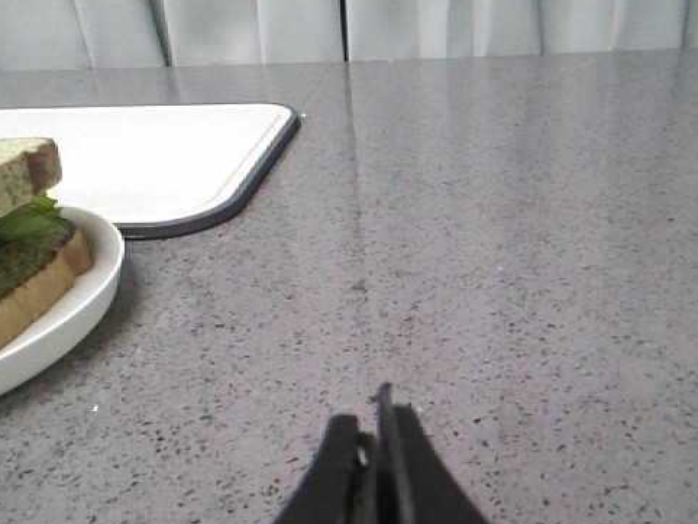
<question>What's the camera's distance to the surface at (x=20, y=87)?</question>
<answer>73.8 centimetres</answer>
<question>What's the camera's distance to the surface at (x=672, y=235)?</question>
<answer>34.9 centimetres</answer>
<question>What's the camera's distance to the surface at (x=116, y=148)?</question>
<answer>51.4 centimetres</answer>
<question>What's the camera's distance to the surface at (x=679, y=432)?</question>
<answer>22.6 centimetres</answer>
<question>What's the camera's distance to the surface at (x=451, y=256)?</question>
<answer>34.4 centimetres</answer>
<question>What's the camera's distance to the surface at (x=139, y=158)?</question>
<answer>48.7 centimetres</answer>
